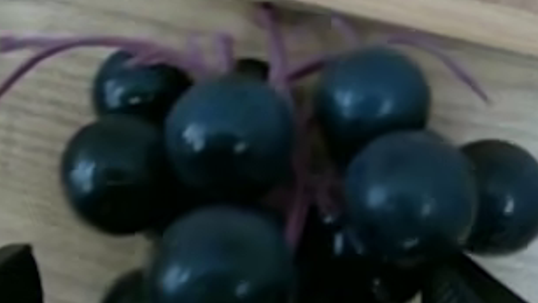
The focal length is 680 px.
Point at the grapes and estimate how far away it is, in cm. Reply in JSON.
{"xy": [267, 228], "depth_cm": 9.4}
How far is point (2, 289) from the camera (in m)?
0.102
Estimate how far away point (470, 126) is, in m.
0.147
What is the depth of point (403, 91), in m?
0.107
